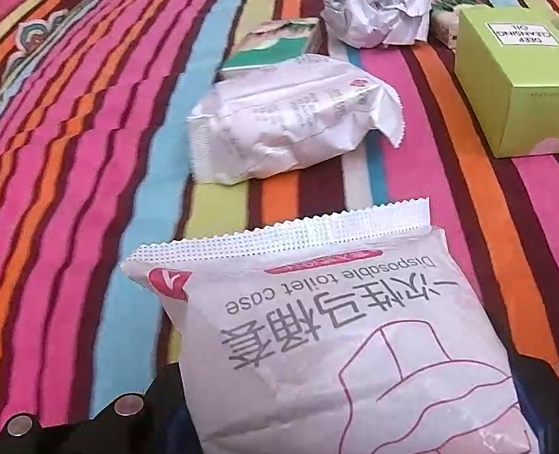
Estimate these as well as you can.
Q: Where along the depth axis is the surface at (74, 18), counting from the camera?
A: approximately 489mm
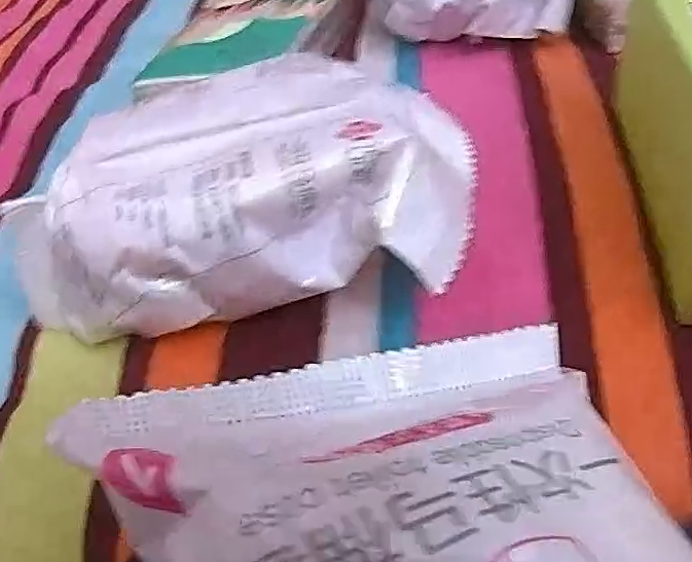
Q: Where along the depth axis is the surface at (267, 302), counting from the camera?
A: approximately 133mm
